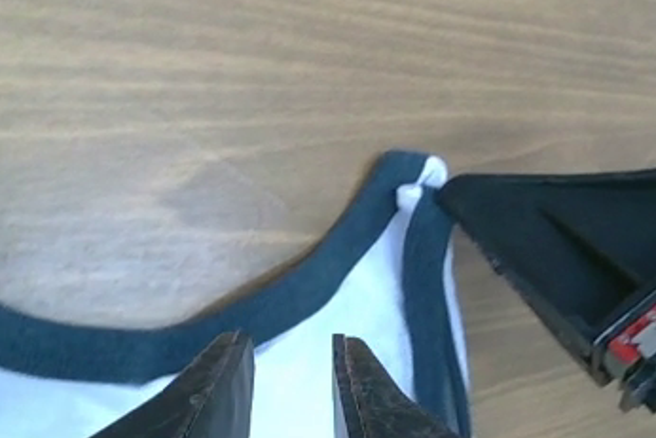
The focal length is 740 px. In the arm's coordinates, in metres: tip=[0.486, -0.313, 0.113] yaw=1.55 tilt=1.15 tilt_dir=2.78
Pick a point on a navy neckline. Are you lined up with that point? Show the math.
Navy neckline: pixel (145, 344)
Going straight down, the gripper lands at: (120, 359)
Error right in the image ≈ 0.006 m
Error up in the image ≈ 0.004 m
Image right, in the arm's axes = (cos(yaw), sin(yaw)) = (cos(1.55), sin(1.55)) = (0.021, 1.000)
Image up, in the arm's axes = (-sin(yaw), cos(yaw)) = (-1.000, 0.021)
Move = error right * image right + error up * image up = 0.006 * (0.021, 1.000) + 0.004 * (-1.000, 0.021) = (-0.004, 0.006) m
Target = tip + move = (0.486, -0.313) + (-0.004, 0.006) = (0.482, -0.307) m
Distance to move = sqrt((-0.004)^2 + 0.006^2) = 0.007 m
Lined up (within 0.02 m)? 0.007 < 0.02, so yes
